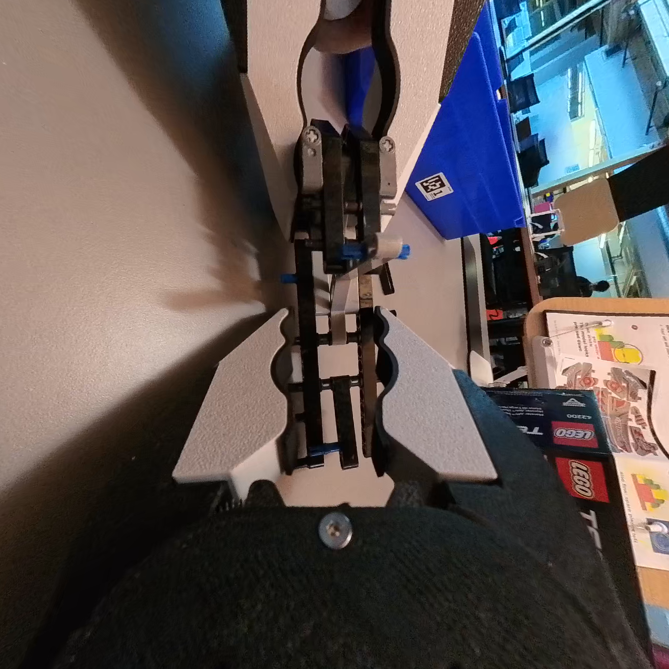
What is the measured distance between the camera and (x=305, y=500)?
0.152 metres

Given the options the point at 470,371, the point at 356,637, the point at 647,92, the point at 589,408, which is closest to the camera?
the point at 356,637

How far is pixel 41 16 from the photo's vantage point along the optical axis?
0.092 meters

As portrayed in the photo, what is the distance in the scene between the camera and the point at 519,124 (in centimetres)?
440.4

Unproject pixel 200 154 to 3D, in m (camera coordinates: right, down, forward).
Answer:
(-0.062, -0.083, 0.130)

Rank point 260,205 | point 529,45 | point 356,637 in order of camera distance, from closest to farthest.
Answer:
point 356,637 → point 260,205 → point 529,45

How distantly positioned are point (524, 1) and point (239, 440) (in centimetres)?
689.4

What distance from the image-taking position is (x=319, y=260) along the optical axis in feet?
0.479

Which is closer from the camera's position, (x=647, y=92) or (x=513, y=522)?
(x=513, y=522)

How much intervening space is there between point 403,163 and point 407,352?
88 millimetres

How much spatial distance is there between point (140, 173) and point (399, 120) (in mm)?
107

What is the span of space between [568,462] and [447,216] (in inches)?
11.86

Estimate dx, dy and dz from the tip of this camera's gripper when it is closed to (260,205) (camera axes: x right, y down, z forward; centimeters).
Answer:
(-4.1, -5.7, 0.2)

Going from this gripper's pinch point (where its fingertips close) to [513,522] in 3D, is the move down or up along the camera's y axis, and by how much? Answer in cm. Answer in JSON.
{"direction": "down", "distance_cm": 5.1}

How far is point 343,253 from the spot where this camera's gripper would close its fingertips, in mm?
61

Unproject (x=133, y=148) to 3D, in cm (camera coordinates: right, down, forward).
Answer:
(-7.7, -7.2, 10.8)

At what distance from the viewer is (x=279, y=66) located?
102mm

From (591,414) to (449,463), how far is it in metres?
0.297

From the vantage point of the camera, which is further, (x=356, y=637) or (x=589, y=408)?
(x=589, y=408)

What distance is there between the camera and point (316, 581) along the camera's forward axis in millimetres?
44

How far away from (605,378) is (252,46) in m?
0.465

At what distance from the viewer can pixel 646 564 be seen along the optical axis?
0.950 feet

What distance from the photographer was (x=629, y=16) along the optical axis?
14.859 feet

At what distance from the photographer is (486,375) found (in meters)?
0.529

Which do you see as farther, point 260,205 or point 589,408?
point 589,408

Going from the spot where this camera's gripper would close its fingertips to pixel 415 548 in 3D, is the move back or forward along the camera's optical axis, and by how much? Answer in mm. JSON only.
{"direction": "back", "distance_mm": 105}

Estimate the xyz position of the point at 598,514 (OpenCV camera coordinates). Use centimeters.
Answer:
(20.8, 14.2, 22.2)
